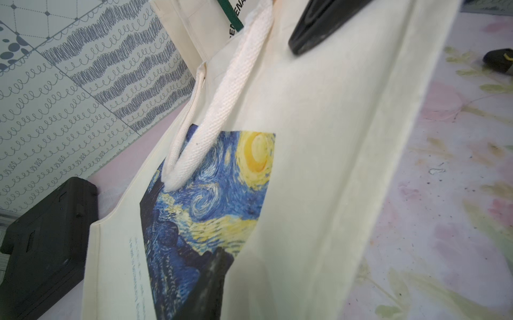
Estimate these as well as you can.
What direction, left or right, puts the gripper in line with the canvas bag at pixel (x=330, y=103)?

Right.

you need to point at the canvas bag at pixel (x=330, y=103) - up or down in your camera picture?

Up.

2 inches forward along the gripper axis — would that still leave it short of the canvas bag at pixel (x=330, y=103)? Yes or no?

No.

